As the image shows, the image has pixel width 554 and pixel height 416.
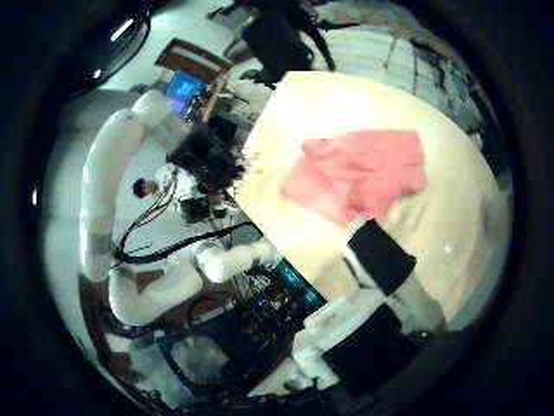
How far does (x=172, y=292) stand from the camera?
9.43 inches

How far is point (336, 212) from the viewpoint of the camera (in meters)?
0.358

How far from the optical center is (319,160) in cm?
33.6

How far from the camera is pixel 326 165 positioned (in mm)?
331

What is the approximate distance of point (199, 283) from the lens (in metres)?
0.307

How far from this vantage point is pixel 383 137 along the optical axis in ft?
0.791

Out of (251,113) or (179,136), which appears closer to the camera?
(179,136)

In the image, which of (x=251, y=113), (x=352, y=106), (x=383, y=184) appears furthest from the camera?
(x=251, y=113)

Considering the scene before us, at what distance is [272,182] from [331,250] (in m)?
0.338

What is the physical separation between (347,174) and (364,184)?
0.052 metres

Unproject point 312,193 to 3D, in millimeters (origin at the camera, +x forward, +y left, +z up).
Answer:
(403, -125, 35)

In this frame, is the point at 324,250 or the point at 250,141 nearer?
the point at 324,250

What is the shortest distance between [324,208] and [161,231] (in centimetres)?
206.6

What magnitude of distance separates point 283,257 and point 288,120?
58.9cm

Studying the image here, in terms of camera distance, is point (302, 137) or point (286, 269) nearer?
point (302, 137)

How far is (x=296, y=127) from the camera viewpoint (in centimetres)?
47.0

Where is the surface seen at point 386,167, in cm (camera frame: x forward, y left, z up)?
(24.2, -27.3, 8.9)

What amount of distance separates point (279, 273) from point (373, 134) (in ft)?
2.039

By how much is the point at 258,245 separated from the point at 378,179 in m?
0.453

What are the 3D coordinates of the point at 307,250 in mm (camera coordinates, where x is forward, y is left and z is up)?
(434, -120, -160)

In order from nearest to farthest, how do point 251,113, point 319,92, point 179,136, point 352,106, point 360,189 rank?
1. point 179,136
2. point 360,189
3. point 352,106
4. point 319,92
5. point 251,113

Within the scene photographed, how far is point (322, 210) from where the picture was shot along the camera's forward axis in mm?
390

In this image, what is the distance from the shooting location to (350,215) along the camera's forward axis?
1.079 ft
